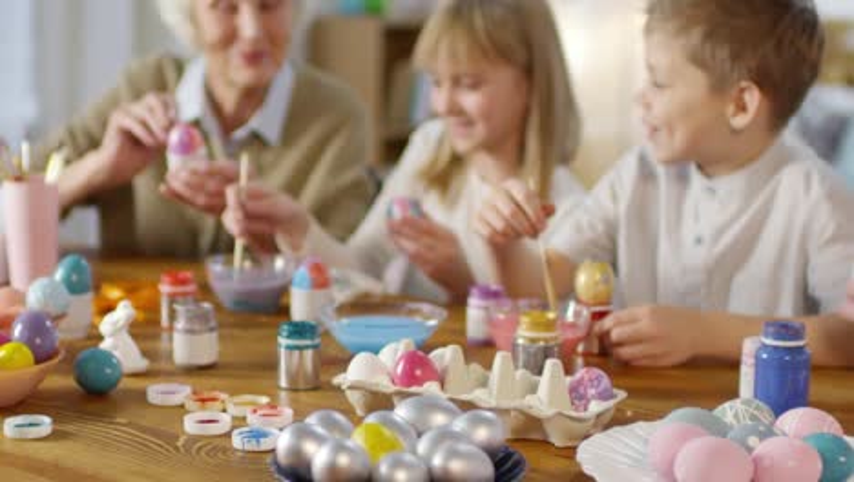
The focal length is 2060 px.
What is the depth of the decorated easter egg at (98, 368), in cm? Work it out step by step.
Edge pixels: (73, 370), (122, 370)
Real size ≈ 4.3 cm
Size in pixels = 122 - 73 = 49 px
Distance from the camera = focal length * real size / size in pixels = 2060 * 4.3 / 49 = 180.8 cm
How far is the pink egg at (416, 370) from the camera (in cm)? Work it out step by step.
Edge pixels: (391, 377), (440, 377)
Real size ≈ 4.1 cm
Size in pixels = 440 - 391 = 49 px
Distance from the camera = focal length * real size / size in pixels = 2060 * 4.1 / 49 = 172.4 cm
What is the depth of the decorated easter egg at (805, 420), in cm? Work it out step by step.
Edge pixels: (774, 424), (839, 421)
Real size ≈ 5.0 cm
Size in pixels = sqrt((839 - 774)^2 + (424 - 421)^2) = 65 px
Distance from the camera = focal length * real size / size in pixels = 2060 * 5.0 / 65 = 158.5 cm
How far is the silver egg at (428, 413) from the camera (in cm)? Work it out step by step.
Edge pixels: (394, 409), (461, 411)
Real size ≈ 5.1 cm
Size in pixels = sqrt((461 - 394)^2 + (411 - 409)^2) = 67 px
Distance from the camera = focal length * real size / size in pixels = 2060 * 5.1 / 67 = 156.8 cm
